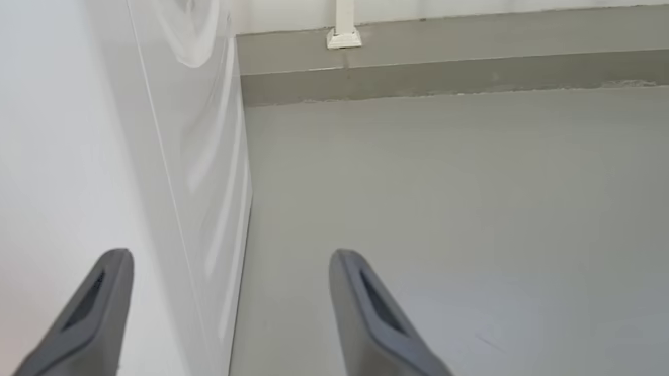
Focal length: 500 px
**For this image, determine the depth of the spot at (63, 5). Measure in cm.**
19.7cm

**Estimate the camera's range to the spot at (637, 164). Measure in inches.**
35.6in

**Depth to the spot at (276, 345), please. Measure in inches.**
22.9in

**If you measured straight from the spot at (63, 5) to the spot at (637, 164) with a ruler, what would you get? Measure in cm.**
91.2cm

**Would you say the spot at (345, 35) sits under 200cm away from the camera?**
yes

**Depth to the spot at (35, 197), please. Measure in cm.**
25.0cm

